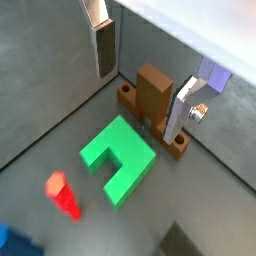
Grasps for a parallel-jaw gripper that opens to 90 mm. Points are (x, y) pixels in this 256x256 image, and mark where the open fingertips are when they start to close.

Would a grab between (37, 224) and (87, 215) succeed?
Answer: No

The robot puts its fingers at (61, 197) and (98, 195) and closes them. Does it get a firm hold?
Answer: No

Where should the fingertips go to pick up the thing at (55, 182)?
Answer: [[48, 212], [76, 180]]

